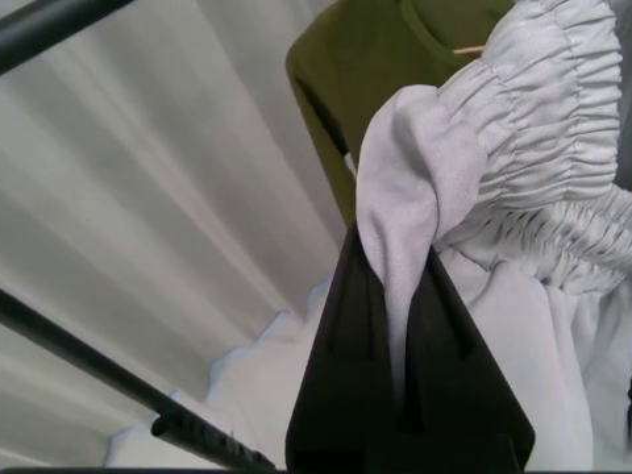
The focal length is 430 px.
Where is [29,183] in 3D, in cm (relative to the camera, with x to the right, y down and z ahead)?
(-60.4, -11.3, 94.7)

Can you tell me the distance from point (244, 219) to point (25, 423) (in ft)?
2.669

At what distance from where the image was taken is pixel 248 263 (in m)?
1.261

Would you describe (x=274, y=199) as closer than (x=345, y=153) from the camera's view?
No

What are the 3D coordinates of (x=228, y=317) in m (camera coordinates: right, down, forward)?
(-0.272, 0.258, 1.387)

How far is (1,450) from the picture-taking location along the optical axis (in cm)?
115.9

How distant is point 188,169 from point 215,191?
0.089m

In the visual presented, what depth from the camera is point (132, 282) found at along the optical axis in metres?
1.199

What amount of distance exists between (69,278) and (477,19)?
1.045m

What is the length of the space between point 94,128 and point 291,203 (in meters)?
0.529

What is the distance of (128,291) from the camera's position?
47.56 inches

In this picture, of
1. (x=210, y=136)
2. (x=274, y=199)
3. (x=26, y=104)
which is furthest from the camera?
(x=274, y=199)

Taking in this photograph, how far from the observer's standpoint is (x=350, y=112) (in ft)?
1.848

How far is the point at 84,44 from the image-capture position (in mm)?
837

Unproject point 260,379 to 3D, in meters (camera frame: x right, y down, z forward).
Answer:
(-0.174, 0.460, 1.391)

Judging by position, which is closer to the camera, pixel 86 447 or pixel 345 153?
pixel 345 153

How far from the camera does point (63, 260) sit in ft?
3.475

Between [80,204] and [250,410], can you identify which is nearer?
[80,204]

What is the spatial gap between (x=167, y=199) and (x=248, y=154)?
230mm

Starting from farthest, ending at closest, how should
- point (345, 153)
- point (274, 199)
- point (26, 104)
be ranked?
1. point (274, 199)
2. point (26, 104)
3. point (345, 153)

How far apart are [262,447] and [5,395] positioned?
27.04 inches

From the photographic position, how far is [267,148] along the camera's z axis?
1113 mm

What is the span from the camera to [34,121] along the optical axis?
0.883 m
